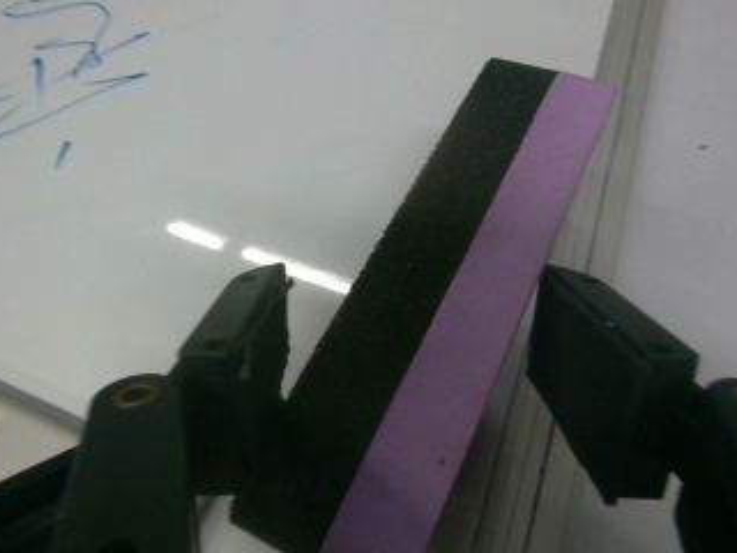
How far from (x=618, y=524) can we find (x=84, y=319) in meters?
0.150

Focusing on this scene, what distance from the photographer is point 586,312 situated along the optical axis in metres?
0.079

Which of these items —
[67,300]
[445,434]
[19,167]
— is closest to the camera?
[445,434]

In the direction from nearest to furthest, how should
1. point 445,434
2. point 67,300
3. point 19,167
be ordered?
1. point 445,434
2. point 67,300
3. point 19,167

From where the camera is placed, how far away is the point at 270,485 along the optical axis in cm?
6.8

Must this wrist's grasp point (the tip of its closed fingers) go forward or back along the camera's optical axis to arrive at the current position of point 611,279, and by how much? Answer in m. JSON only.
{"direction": "forward", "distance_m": 0.026}

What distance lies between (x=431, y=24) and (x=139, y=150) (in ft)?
0.392

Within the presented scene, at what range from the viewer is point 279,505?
0.067m

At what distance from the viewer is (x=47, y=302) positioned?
0.149m

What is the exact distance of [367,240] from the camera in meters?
0.152

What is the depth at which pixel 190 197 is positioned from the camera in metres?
0.163

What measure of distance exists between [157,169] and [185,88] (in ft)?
0.124

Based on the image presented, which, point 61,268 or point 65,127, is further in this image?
point 65,127

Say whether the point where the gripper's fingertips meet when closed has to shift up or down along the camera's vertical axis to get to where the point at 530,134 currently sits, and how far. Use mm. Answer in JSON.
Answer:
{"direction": "up", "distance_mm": 31}

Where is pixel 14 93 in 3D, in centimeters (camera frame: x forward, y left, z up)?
(19.2, 13.8, 7.1)

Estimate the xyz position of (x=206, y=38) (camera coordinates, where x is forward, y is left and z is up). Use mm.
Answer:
(199, 65, 96)

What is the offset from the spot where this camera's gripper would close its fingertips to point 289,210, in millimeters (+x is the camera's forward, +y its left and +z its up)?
(46, 32, 27)

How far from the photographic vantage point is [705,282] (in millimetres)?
146

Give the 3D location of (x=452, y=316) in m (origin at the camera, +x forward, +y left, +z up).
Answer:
(0.074, -0.012, -0.006)

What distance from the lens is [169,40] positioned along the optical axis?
0.200 m

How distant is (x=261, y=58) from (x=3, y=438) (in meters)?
0.151

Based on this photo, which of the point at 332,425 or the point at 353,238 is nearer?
the point at 332,425

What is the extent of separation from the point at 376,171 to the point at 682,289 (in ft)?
0.321

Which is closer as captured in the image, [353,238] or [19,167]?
[353,238]

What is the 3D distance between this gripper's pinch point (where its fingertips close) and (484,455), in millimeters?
43

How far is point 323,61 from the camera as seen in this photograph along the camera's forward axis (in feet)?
0.616

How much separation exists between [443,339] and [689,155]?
14.3 centimetres
